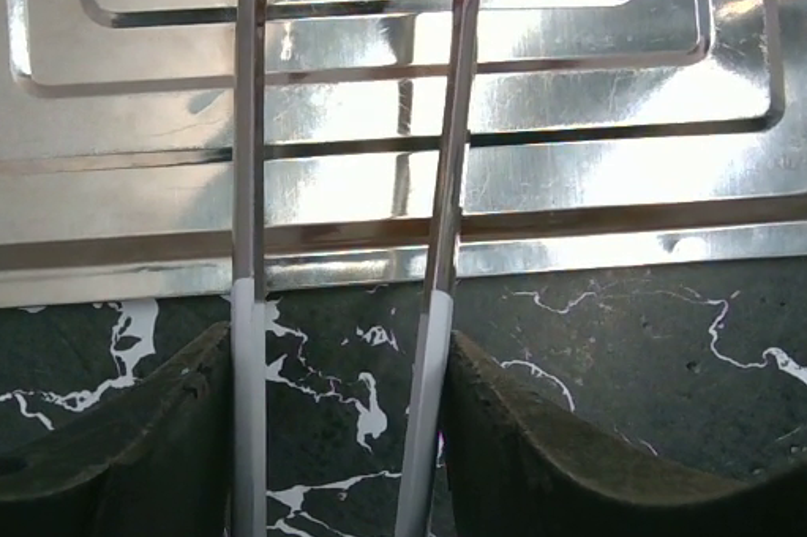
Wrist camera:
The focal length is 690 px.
### The silver tray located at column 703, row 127, relative to the gripper: left side or right side?
Right

### how far away is the silver tray from the camera in this shot
A rough figure will do. Don't use digits.
Twenty-two centimetres

